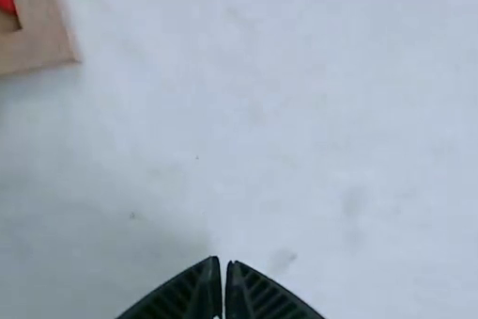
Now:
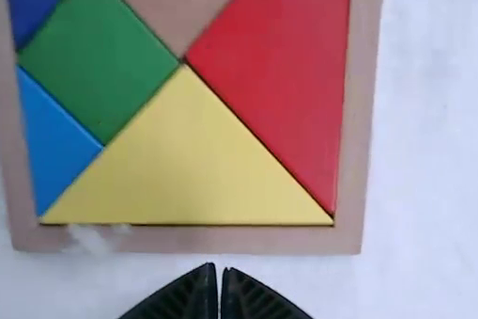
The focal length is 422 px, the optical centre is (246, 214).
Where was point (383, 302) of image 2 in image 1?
[172, 148]
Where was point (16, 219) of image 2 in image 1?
out of view
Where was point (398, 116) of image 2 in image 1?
out of view
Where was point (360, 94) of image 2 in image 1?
out of view
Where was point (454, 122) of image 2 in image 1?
out of view
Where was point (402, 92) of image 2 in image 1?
out of view
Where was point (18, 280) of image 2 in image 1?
out of view
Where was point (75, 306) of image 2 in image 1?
out of view
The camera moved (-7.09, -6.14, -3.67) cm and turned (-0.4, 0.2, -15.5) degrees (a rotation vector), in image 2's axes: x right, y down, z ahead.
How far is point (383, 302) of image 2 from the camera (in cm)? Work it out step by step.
Match in image 1: (172, 148)
Lens distortion: small
Corrected for the turn = (172, 148) rotated by (0.4, -0.2, 15.5) degrees = (191, 127)
Parallax in x = 191 − 383 = -192 px
Pixels from centre = 191 − 246 = -55 px
Depth = (focal length × move right − pixels from centre × move ahead) ÷ parallax = (422 × (-7.09) − (-55) × (-3.67)) ÷ (-192) = (-2991.98 − 201.85) ÷ (-192) = -3193.83 ÷ (-192) = 16.6 cm
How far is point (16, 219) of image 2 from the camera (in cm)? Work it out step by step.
Match in image 1: out of view, so can't triangulate
Depth by eye ≈ 14.8 cm
